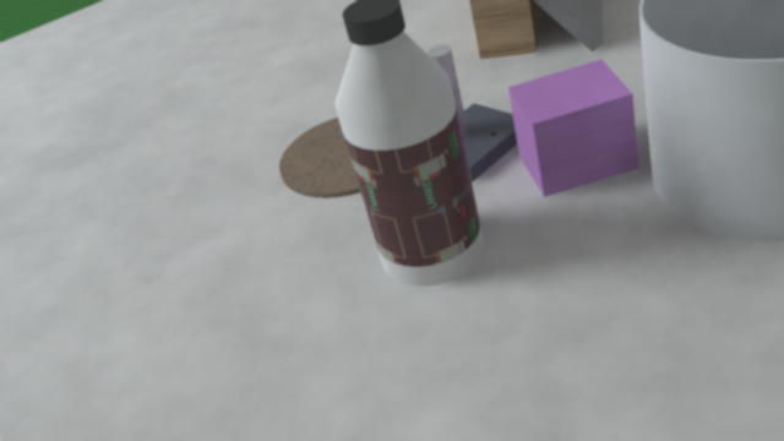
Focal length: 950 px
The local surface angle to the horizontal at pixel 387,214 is 90°.
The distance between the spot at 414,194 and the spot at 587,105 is 12.7cm.
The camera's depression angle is 36°.
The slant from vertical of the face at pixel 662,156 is 1°.
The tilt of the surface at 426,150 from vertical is 0°.
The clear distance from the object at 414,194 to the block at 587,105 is 4.8cm.
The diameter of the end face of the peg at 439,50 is 1.6cm.
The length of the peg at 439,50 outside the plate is 6.4cm.
